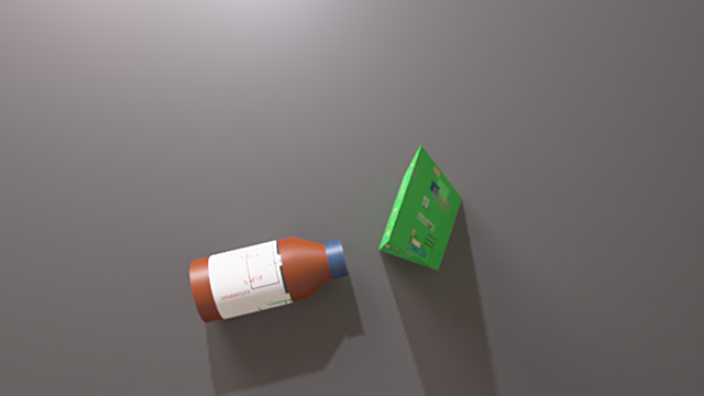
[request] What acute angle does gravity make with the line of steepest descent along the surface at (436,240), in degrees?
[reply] 22
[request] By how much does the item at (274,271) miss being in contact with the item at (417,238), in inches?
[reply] 1.2
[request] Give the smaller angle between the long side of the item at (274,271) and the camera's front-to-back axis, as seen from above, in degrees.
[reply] 75
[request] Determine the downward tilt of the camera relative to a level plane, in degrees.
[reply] 82
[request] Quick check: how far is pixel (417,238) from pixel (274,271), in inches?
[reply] 4.4
